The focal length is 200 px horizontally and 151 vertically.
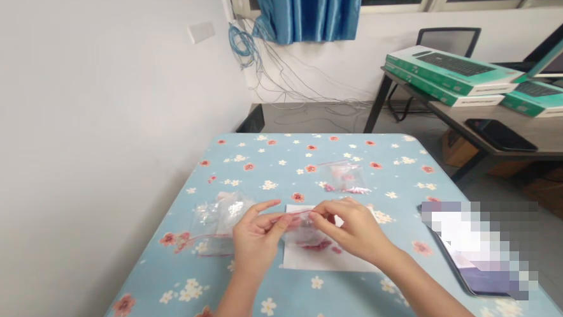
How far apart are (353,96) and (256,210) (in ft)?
6.913

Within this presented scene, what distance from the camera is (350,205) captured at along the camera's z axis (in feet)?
0.923

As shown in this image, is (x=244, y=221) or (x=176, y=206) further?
(x=176, y=206)

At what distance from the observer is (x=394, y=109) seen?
187.1 centimetres

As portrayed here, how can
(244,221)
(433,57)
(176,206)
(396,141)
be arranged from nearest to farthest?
(244,221)
(176,206)
(396,141)
(433,57)

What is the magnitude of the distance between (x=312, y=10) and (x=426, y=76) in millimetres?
1150

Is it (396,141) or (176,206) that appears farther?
(396,141)

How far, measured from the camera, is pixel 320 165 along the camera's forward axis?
513 millimetres

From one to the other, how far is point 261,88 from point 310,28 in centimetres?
78.5

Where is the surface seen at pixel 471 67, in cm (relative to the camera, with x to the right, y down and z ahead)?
(63.4, -40.2, 60.4)

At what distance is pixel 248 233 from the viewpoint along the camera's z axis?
297 mm

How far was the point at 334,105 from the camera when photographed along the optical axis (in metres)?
2.043

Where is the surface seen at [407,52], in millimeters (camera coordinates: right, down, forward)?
(567, -634, 810)

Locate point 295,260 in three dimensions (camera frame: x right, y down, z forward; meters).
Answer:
(0.022, 0.210, 0.363)

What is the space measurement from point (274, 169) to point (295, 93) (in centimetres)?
173.4

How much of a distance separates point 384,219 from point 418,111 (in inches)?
62.59

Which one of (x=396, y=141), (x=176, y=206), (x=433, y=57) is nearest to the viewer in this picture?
(x=176, y=206)

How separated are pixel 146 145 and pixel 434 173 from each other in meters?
0.780

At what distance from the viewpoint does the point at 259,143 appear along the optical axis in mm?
593

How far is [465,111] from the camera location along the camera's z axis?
0.579 metres

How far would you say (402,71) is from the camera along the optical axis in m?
0.801

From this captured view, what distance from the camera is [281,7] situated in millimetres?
1217
